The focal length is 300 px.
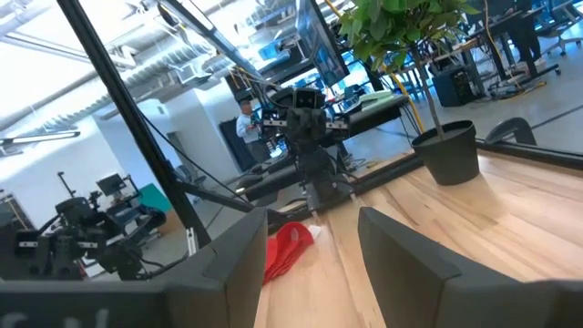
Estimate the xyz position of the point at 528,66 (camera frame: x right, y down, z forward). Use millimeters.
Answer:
(3090, -1275, 3760)

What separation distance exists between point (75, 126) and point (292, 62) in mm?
3709

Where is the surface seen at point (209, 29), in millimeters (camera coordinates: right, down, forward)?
(-952, -1631, 3516)

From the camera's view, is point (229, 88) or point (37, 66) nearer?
point (37, 66)

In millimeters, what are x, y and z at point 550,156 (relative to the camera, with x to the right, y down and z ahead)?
(441, -17, 492)

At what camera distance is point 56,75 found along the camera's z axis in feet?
12.86

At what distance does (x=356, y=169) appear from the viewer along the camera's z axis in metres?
0.91

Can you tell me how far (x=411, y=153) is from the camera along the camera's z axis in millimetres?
812

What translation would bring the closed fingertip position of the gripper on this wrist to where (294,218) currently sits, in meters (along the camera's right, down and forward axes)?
(0.005, 0.121, 0.681)

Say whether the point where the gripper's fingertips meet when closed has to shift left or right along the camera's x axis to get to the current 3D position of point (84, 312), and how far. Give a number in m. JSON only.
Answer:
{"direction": "left", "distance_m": 0.035}

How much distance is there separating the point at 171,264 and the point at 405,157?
0.75 m

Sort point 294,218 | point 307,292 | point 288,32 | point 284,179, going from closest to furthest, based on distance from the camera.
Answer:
1. point 307,292
2. point 294,218
3. point 284,179
4. point 288,32

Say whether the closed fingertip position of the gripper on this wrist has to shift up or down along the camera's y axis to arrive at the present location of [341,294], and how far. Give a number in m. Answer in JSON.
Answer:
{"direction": "down", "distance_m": 0.168}

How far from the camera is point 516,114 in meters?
3.18

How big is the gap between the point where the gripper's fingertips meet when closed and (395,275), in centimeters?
3.8

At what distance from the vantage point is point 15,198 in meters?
4.37

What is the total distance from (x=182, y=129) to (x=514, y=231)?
5282 millimetres

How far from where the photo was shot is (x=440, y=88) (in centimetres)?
485.1

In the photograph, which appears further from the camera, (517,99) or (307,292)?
(517,99)

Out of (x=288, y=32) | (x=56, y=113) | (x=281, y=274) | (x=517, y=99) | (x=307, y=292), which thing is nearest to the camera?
(x=307, y=292)

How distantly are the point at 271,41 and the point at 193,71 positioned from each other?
58.27 inches

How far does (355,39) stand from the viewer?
0.52 m

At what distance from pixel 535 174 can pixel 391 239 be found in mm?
559

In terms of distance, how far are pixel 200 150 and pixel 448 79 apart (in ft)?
13.88

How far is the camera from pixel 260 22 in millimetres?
5018

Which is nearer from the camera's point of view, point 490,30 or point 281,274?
point 281,274

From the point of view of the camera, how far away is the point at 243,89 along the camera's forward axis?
5.31 meters
